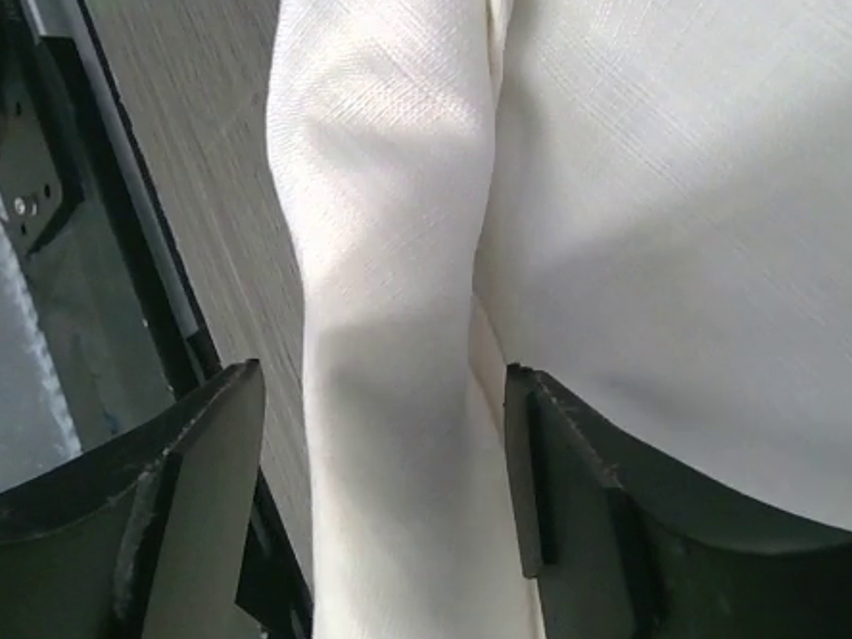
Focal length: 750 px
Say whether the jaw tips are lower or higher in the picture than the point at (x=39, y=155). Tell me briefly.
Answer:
The jaw tips are lower in the picture.
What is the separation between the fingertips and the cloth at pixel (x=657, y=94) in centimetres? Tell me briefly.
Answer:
Around 7.5 centimeters to the cloth at pixel (x=657, y=94).
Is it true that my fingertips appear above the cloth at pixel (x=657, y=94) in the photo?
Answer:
No.
